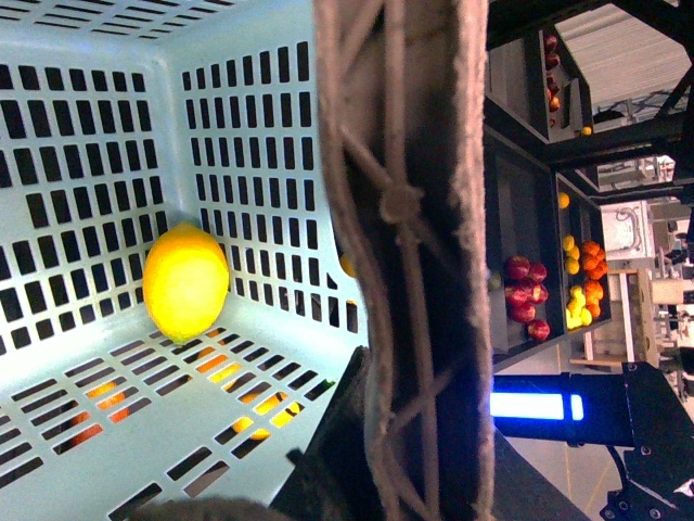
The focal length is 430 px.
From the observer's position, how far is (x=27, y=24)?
209 millimetres

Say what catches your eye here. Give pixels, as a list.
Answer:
- lemon (185, 281)
- teal basket (65, 163)

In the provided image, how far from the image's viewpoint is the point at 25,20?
0.673 feet

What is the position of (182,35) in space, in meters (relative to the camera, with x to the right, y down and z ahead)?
(-0.094, -0.133, 0.247)

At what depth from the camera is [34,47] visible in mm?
214

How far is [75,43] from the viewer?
23.0 centimetres

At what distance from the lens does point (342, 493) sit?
0.056 m

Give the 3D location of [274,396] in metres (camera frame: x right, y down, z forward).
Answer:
(-0.027, 0.049, 0.163)

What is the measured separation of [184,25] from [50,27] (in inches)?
2.58

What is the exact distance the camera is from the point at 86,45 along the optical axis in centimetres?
23.4

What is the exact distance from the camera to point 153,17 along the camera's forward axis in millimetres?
226

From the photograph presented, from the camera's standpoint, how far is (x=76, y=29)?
22.8 cm

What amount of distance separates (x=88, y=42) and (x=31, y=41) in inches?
1.09
